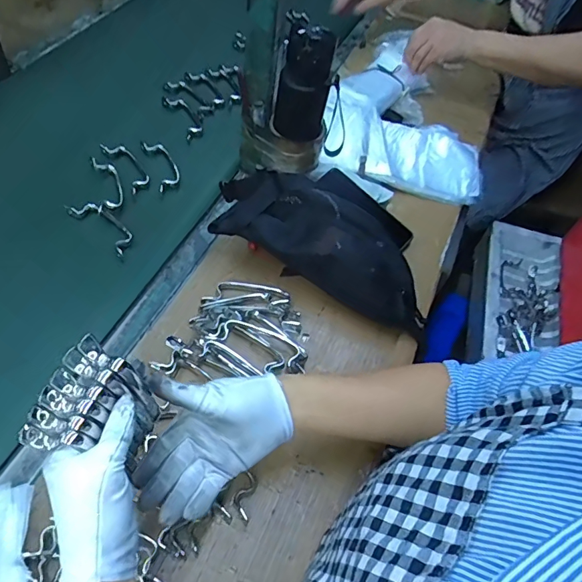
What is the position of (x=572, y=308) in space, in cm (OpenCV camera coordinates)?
(51.3, 3.5, 88.2)

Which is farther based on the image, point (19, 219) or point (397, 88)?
point (397, 88)

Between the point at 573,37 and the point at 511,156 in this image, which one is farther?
the point at 511,156

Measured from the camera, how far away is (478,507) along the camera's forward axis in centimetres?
24.4

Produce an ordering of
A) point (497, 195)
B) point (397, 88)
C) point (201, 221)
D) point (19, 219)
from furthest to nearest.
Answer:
point (497, 195) > point (397, 88) > point (19, 219) > point (201, 221)

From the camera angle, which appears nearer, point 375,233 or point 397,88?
point 375,233

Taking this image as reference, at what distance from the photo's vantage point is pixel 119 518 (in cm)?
30.3

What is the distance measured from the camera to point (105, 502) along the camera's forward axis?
294mm

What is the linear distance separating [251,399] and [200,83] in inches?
28.64

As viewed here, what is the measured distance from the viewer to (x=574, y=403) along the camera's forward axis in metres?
0.262

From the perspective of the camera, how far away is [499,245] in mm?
1009

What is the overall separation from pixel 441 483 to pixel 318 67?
498mm

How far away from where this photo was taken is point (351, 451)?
1.640ft

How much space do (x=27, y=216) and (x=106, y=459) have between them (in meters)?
0.661

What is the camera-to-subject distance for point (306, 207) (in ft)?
2.000

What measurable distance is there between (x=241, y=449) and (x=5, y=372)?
69.8 cm

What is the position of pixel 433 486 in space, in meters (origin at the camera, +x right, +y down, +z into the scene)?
(0.084, 0.118, 0.271)

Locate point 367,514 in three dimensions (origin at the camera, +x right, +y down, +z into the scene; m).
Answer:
(0.050, 0.148, 0.295)

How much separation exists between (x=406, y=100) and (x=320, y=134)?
0.326 meters

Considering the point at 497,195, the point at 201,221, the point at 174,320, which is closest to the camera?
the point at 174,320

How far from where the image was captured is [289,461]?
19.16 inches

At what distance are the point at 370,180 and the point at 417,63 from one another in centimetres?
35.5

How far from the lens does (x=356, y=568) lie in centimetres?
26.2
